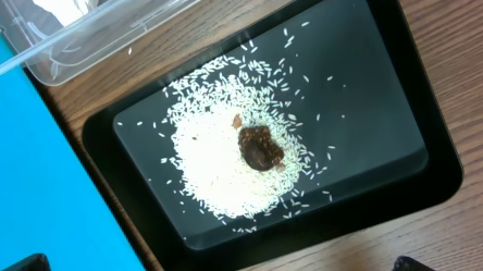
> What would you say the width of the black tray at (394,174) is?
About 7.8 inches
